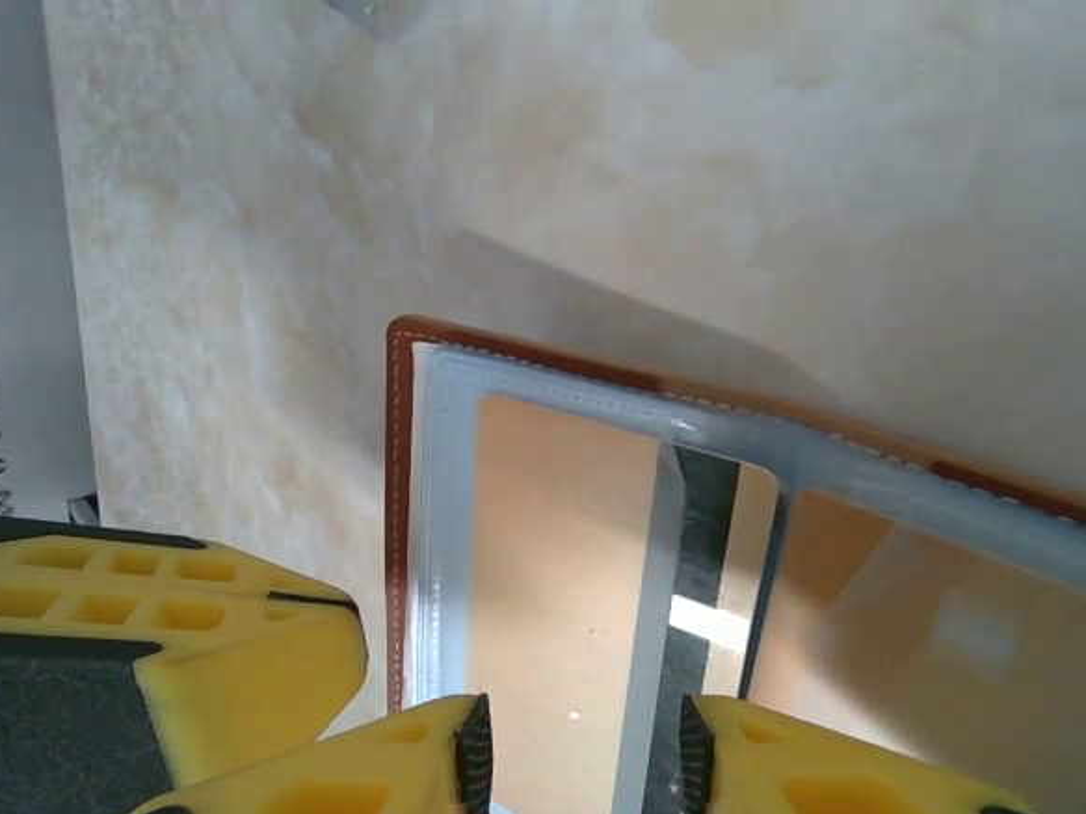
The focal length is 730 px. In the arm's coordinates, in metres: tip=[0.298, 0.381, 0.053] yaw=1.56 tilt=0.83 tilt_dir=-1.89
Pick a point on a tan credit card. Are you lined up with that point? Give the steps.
Tan credit card: at (564, 539)
Going straight down, the gripper lands at: (715, 657)
Gap right in the picture ≈ -0.029 m
Gap up in the picture ≈ 0.013 m
Picture right, in the arm's axes = (cos(yaw), sin(yaw)) = (cos(1.56), sin(1.56)) = (0.011, 1.000)
Picture up, in the arm's axes = (-sin(yaw), cos(yaw)) = (-1.000, 0.011)
Move = gap right × picture right + gap up × picture up = -0.029 × (0.011, 1.000) + 0.013 × (-1.000, 0.011) = (-0.013, -0.029) m
Goal = tip + move = (0.298, 0.381) + (-0.013, -0.029) = (0.285, 0.352) m
Distance to move = √((-0.013)² + (-0.029)²) = 0.032 m
Lined up (within 0.02 m)? 0.032 ≥ 0.02, so no
